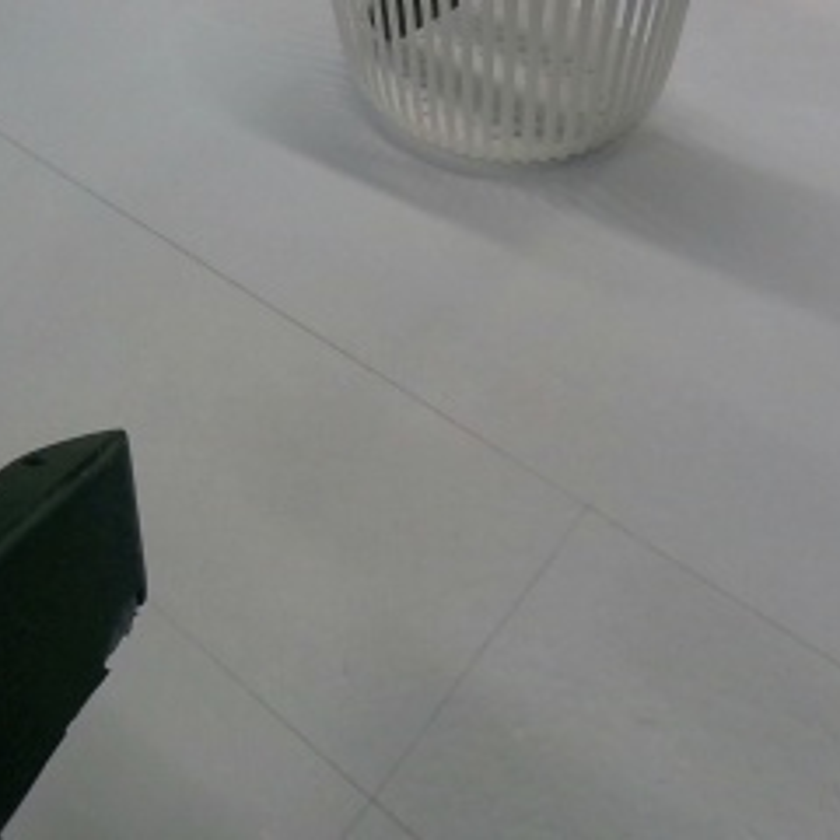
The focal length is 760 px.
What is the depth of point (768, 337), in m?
0.23
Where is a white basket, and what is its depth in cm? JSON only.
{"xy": [505, 78], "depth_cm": 23.9}
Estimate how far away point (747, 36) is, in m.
0.30
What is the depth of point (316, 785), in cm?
17.9
